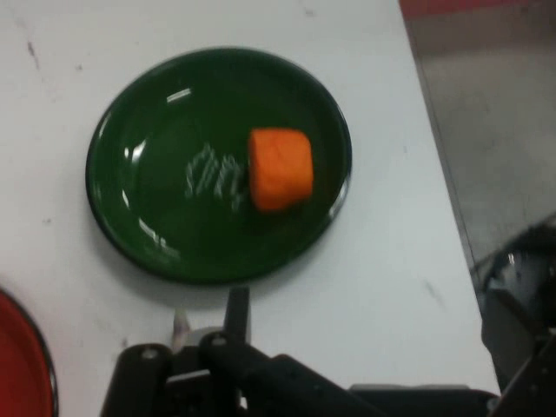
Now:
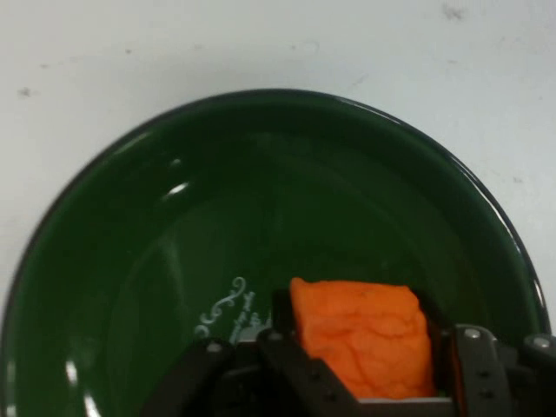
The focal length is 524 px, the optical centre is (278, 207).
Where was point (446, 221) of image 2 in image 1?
[307, 106]
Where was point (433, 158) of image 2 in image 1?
[298, 75]
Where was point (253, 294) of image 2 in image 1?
[213, 150]
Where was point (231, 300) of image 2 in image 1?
[202, 154]
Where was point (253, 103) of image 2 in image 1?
[210, 55]
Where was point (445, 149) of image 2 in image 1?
[304, 71]
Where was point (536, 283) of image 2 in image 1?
[346, 124]
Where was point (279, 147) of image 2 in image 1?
[224, 78]
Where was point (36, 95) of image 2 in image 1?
[87, 64]
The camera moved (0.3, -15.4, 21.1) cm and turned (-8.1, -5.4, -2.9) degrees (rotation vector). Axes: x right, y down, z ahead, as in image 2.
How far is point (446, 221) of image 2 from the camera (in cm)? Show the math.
Same point in image 1: (307, 106)
Lens distortion: small
With the camera's turn undone = (307, 106) rotated by (8.1, 5.4, 2.9) degrees = (366, 28)
Disparity in y = 28 - 221 = -193 px
Pixels from centre = 28 - 207 = -179 px
Depth = (focal length * move down - pixels from centre * move ahead) / disparity = (524 * (-15.4) - (-179) * 21.1) / (-193) = (-8069.6 - (-3776.9)) / (-193) = -4292.7 / (-193) = 22.2 cm
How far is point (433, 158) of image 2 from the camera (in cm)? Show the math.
Same point in image 1: (298, 75)
Lens distortion: small
With the camera's turn undone = (298, 75) rotated by (8.1, 5.4, 2.9) degrees = (359, -6)
Disparity in y = -6 - 158 = -164 px
Pixels from centre = -6 - 207 = -213 px
Depth = (focal length * move down - pixels from centre * move ahead) / disparity = (524 * (-15.4) - (-213) * 21.1) / (-164) = (-8069.6 - (-4494.3)) / (-164) = -3575.3 / (-164) = 21.8 cm
